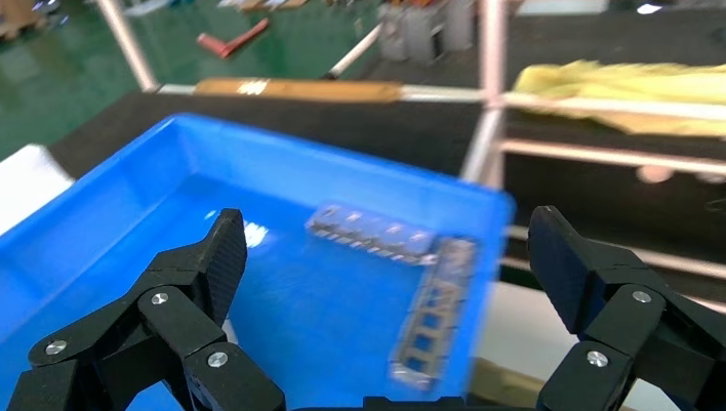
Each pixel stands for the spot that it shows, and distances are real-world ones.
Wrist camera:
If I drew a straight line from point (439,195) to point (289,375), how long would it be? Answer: 18.8 centimeters
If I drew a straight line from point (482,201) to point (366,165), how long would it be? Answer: 10.6 centimeters
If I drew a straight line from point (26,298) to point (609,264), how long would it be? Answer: 42.6 centimeters
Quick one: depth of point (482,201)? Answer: 36.8 centimeters
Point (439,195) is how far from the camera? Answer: 38.4 centimeters
